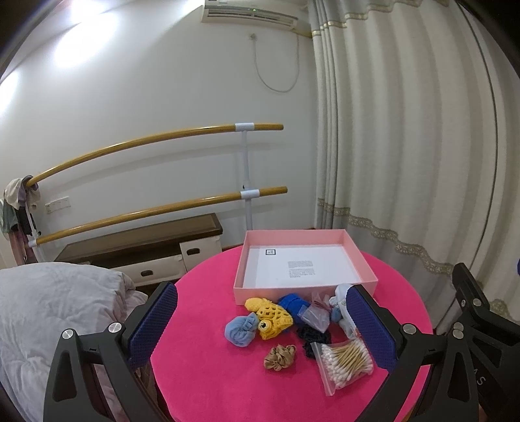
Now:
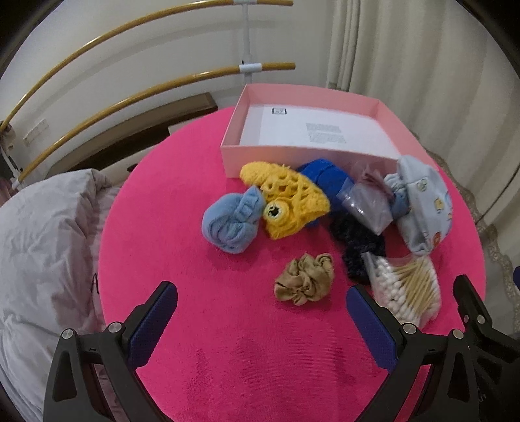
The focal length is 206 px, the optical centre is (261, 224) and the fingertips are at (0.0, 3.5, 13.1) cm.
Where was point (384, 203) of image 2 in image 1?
[325, 315]
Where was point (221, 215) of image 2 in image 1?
[236, 327]
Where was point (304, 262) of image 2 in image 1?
[278, 348]
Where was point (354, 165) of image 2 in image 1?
[311, 293]
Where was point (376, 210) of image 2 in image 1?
[320, 320]
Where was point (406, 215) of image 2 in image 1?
[342, 319]
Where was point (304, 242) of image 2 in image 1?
[280, 340]
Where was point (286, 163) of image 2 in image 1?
[271, 298]
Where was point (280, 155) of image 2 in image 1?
[268, 293]
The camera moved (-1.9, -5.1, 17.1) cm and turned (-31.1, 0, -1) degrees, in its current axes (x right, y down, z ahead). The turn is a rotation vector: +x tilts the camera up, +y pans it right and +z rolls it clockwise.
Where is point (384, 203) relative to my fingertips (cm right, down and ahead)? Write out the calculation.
Same point in image 1: (325, 315)
Lens distortion: too large to triangulate
Depth ≈ 19.6 cm
Right of the camera ≈ 13.5 cm
Down from the camera ≈ -2.3 cm
From the fingertips = (right, down, depth) - fingertips = (13.5, -2.3, 19.6) - (0.0, 3.5, 13.1) = (13.5, -5.8, 6.5) cm
Is that point where the fingertips would close? no
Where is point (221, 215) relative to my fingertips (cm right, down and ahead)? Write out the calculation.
Same point in image 1: (236, 327)
Lens distortion: too large to triangulate
Depth ≈ 19.7 cm
Right of the camera = (x - centre x) × depth / focal length = (221 - 261) × 19.7 / 206 = -3.8 cm
Down from the camera = (y - centre y) × depth / focal length = (215 - 224) × 19.7 / 206 = -0.9 cm
From the fingertips = (right, down, depth) - fingertips = (-3.8, -0.9, 19.7) - (0.0, 3.5, 13.1) = (-3.8, -4.4, 6.6) cm
Is that point where the fingertips would close? no
